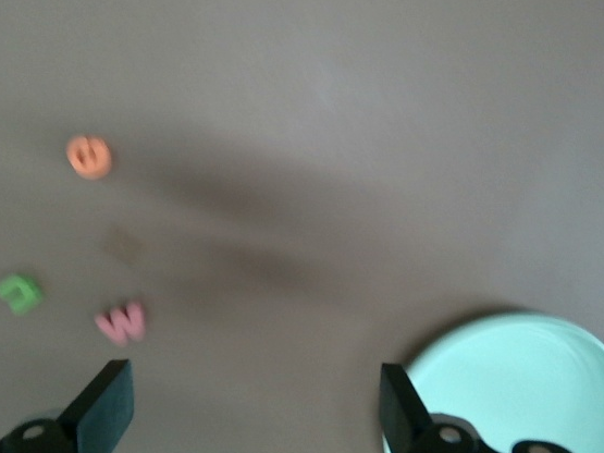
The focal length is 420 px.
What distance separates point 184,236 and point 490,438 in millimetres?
303

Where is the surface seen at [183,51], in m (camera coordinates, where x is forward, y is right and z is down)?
(0.287, -0.083, -0.122)

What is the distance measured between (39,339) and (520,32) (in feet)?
1.404

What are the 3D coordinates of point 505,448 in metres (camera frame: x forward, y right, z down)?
(0.359, 0.170, 0.186)

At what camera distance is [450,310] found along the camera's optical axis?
338mm

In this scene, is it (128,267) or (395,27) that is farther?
(128,267)

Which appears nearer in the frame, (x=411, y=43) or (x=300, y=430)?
(x=411, y=43)

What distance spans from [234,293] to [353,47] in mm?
201

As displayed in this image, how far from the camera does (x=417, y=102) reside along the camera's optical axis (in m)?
0.302

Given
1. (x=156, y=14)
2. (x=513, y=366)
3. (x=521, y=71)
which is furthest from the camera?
(x=513, y=366)

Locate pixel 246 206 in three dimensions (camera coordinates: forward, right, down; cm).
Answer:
(31.2, -4.1, -1.5)

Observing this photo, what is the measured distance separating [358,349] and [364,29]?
9.45 inches

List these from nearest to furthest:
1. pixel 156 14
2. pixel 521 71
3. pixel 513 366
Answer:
pixel 156 14
pixel 521 71
pixel 513 366

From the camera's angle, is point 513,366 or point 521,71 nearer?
point 521,71

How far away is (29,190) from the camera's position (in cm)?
30.2

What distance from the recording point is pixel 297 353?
1.115 feet

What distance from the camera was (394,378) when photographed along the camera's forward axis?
5.31 inches

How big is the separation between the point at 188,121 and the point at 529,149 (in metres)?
0.250

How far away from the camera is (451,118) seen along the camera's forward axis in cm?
30.6

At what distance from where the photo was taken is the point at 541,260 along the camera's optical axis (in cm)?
33.3

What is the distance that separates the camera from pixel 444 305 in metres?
0.337

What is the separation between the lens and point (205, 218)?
31.3cm

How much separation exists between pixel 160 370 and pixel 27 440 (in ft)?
0.823
